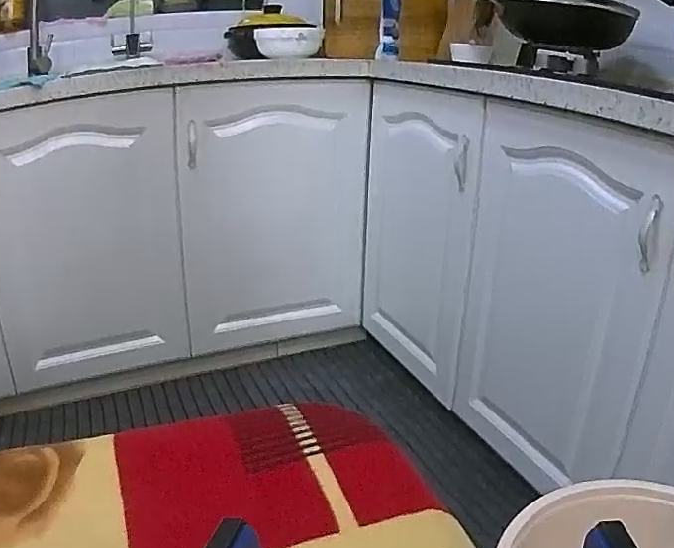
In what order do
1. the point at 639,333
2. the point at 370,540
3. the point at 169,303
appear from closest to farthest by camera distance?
the point at 370,540
the point at 639,333
the point at 169,303

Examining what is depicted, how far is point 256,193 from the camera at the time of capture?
4.613 feet

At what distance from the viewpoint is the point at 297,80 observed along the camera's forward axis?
1.348 metres

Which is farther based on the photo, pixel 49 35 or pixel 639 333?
pixel 49 35

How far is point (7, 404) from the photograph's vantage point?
1.313 meters

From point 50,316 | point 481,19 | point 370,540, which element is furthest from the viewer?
point 481,19

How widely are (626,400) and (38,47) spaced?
1.612 meters

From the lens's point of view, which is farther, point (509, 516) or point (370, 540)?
point (509, 516)

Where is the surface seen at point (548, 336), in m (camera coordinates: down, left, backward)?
(0.097, -0.342, -0.945)

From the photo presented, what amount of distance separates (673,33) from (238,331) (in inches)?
50.36

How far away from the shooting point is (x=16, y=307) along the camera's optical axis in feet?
4.128

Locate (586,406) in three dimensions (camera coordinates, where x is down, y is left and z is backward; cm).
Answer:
(19.7, -38.4, -87.0)

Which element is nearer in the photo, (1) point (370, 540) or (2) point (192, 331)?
(1) point (370, 540)

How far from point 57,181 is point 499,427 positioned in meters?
1.043

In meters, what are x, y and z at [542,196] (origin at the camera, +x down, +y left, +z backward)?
(-0.129, -0.317, -0.918)

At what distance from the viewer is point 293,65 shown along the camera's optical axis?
1.319 metres

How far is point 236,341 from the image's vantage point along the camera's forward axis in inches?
59.47

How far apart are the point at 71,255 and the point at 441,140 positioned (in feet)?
2.703

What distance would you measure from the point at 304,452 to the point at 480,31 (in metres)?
1.459

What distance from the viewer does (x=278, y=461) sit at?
0.388 metres

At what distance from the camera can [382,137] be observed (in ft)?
4.587

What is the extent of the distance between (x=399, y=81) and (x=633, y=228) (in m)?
0.706

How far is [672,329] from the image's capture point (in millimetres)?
703
